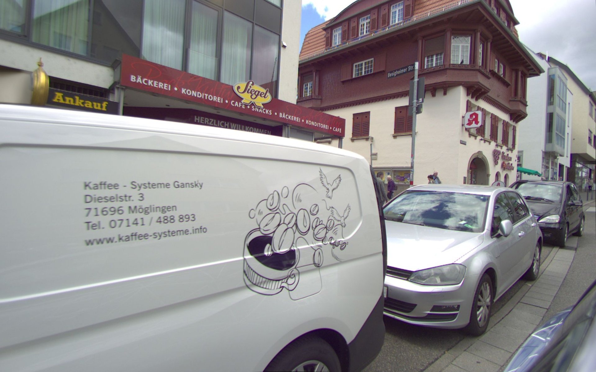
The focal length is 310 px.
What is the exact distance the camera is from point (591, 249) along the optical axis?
6936 mm

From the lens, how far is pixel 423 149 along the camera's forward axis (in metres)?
16.6

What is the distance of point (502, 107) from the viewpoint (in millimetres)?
18760

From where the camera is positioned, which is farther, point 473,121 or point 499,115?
point 499,115

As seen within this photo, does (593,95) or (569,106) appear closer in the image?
(569,106)

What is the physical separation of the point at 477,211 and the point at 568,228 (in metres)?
4.88

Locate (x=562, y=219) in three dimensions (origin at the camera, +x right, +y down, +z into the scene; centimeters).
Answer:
(645, 85, 740)

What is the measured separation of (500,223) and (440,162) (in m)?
13.4

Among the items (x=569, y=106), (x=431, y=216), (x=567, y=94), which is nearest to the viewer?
(x=431, y=216)

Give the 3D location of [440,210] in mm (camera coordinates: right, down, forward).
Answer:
(2399, 454, 5066)

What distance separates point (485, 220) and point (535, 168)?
27829mm

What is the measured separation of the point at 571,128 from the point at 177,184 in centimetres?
4235

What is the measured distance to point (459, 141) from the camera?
1531 cm

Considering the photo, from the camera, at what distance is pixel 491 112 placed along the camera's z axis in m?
18.0

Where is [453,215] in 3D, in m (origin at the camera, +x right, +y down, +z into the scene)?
(2.92, 0.58, 5.65)

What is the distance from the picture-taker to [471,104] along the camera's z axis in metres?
15.9

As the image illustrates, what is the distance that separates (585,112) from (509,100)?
24517 mm

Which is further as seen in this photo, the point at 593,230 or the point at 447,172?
the point at 447,172

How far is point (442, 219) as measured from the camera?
4.96 meters

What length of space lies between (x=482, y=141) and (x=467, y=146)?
198 cm

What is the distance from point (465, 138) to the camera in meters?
15.6

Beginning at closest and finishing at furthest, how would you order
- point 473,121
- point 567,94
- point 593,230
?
1. point 593,230
2. point 473,121
3. point 567,94

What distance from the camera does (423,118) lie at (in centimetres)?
1658
